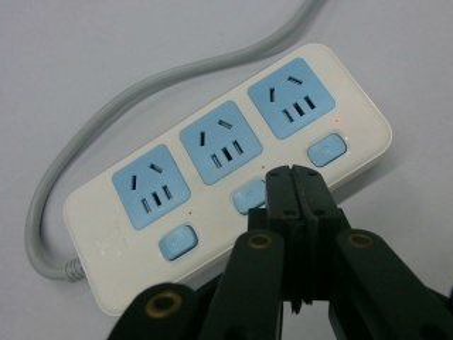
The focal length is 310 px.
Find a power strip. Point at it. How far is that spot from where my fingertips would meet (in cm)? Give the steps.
Where the fingertips would meet: pixel (292, 190), depth ≈ 11.4 cm
Power strip: pixel (155, 216), depth ≈ 15.3 cm
Forward = object depth - fingertip depth = 15.3 - 11.4 = 3.9 cm
Right of the fingertips ≈ -6.5 cm
Down from the fingertips ≈ 1.5 cm
Total distance = sqrt(forward^2 + right^2 + down^2) = sqrt(3.9^2 + (-6.5)^2 + 1.5^2) = 7.7 cm
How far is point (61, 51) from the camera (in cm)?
22.2
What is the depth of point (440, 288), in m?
0.15
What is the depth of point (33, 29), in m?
0.23
